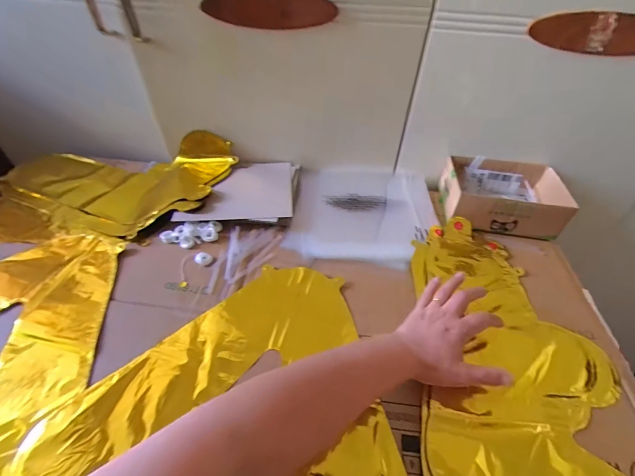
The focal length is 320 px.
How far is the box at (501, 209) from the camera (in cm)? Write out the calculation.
Edges: (439, 188), (578, 206)
True size ≈ 24.5 cm
Apparent size = sqrt((578 - 439)^2 + (206 - 188)^2) = 140 px
Distance = focal length * true size / apparent size = 320 * 24.5 / 140 = 56.0 cm
